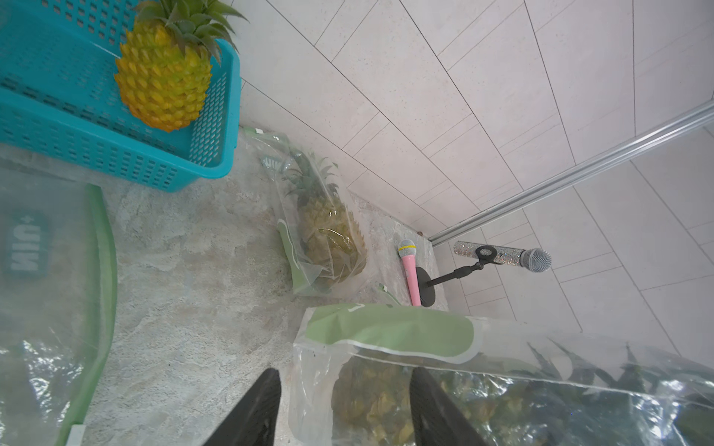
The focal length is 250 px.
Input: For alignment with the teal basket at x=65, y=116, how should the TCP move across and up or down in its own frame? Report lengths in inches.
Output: It's 9.3 inches to the left and 3.0 inches up in the gripper's frame.
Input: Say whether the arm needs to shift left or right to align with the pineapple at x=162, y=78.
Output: Going by the photo, left.
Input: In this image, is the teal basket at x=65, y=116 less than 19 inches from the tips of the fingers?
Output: yep
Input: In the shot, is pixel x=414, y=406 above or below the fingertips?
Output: In the shot, pixel x=414, y=406 is below the fingertips.
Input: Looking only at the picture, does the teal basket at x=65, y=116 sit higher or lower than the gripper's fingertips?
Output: In the picture, the teal basket at x=65, y=116 appears higher than the gripper's fingertips.
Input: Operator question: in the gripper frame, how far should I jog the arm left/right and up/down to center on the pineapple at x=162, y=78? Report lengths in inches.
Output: In the tool frame, pointing the fingers straight at the pineapple at x=162, y=78 calls for a shift of 8.7 inches to the left and 4.3 inches up.
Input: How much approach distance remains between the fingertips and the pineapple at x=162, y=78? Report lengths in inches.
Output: 11.2 inches from the fingertips.
